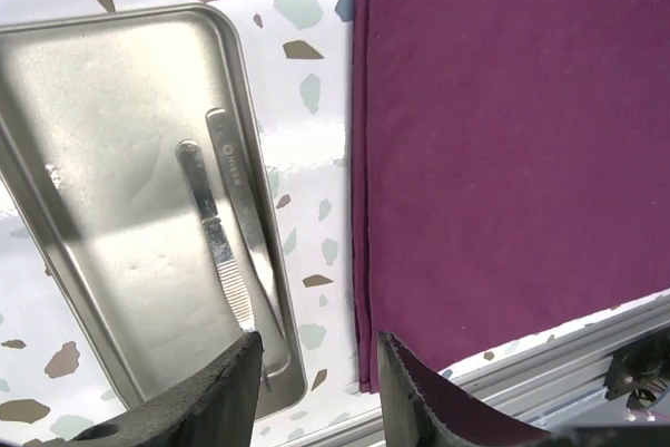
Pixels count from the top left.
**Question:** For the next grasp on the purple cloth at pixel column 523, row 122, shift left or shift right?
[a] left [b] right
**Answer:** b

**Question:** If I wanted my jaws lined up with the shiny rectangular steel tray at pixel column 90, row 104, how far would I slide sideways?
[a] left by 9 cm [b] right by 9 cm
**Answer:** a

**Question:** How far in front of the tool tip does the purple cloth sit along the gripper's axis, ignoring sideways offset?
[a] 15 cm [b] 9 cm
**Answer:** a

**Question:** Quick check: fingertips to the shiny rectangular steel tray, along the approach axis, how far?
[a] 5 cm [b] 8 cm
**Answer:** b

